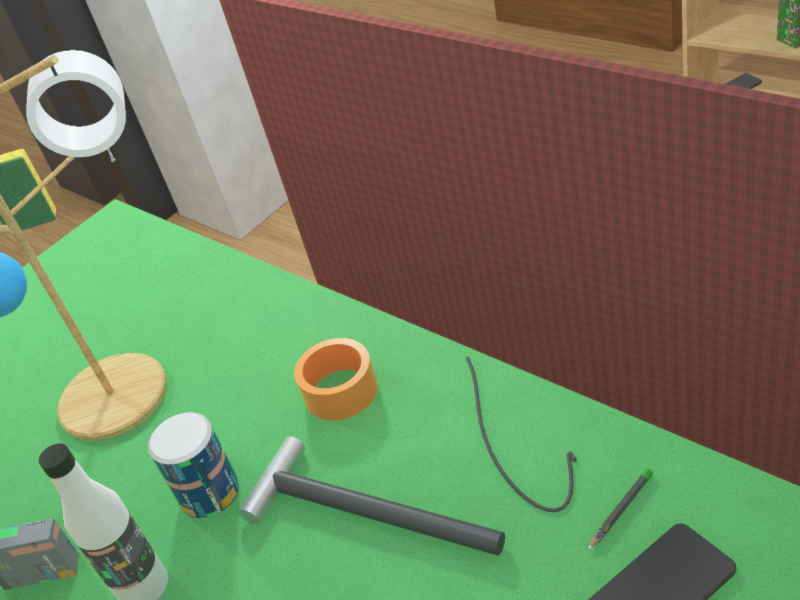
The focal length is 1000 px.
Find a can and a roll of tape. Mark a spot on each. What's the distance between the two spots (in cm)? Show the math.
Can: pixel (194, 465), depth ~ 110.1 cm
Roll of tape: pixel (332, 362), depth ~ 128.7 cm
Gap across the image ~ 17.3 cm
Depth gap = 128.7 - 110.1 = 18.6 cm
Distance = sqrt(gap across the image**2 + depth gap**2) = sqrt(17.3**2 + 18.6**2) = 25.4 cm
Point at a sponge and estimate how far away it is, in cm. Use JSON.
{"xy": [20, 186], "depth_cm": 119.2}
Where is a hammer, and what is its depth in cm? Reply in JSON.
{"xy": [359, 504], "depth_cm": 110.3}
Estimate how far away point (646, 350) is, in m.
1.629
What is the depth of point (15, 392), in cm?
139.8
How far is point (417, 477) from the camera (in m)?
1.144
